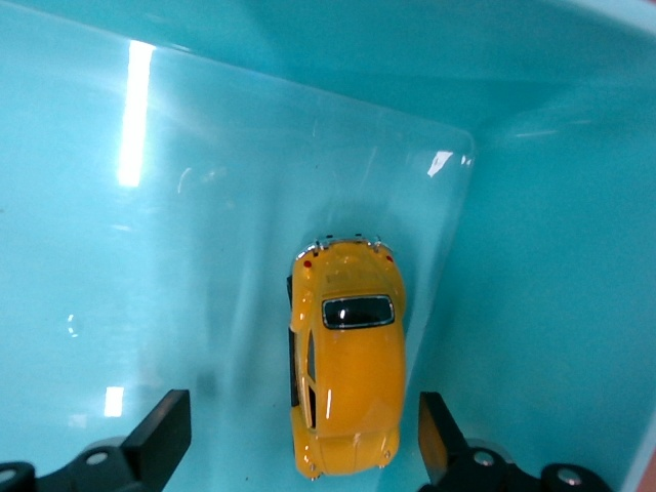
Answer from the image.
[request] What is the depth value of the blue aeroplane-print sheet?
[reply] Blue aeroplane-print sheet not found
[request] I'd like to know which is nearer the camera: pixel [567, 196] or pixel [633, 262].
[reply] Pixel [633, 262]
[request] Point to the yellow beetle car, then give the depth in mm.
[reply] [349, 381], 136 mm
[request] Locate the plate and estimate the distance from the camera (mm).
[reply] Not in the image
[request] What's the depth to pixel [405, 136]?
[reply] About 159 mm
